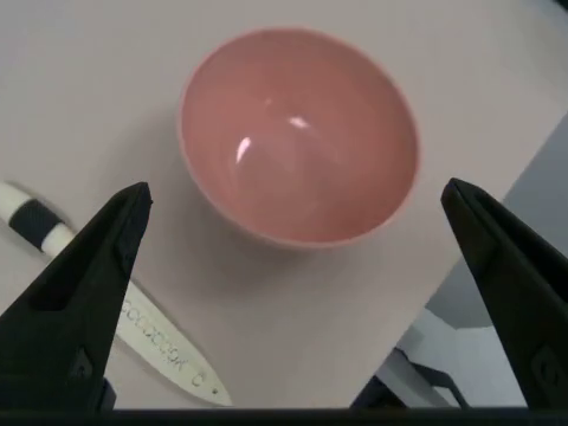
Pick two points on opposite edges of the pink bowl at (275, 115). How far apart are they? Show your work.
Physical span ~ 14.7 cm
Endpoints: (213, 53), (382, 223)
Span in the image = sqrt((382 - 213)**2 + (223 - 53)**2) = 240 px
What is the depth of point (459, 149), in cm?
33.4
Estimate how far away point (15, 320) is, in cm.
7.6
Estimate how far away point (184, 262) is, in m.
0.260
